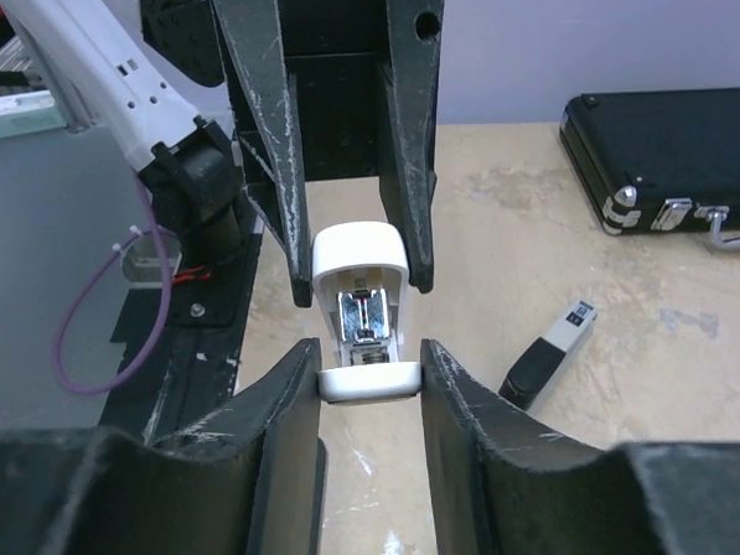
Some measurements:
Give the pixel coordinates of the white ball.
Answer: No white ball visible.
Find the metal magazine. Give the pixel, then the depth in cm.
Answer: [365, 316], 13.8 cm
